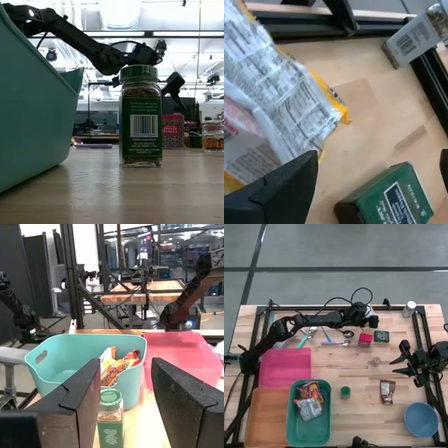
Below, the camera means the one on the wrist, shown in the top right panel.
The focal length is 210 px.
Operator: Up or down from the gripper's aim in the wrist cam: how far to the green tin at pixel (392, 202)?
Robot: down: 71 millimetres
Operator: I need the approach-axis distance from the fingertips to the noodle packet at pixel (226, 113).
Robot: about 6 millimetres
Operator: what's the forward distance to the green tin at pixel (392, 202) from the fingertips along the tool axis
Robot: about 50 millimetres
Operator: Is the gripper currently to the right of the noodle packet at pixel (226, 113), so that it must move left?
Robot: yes
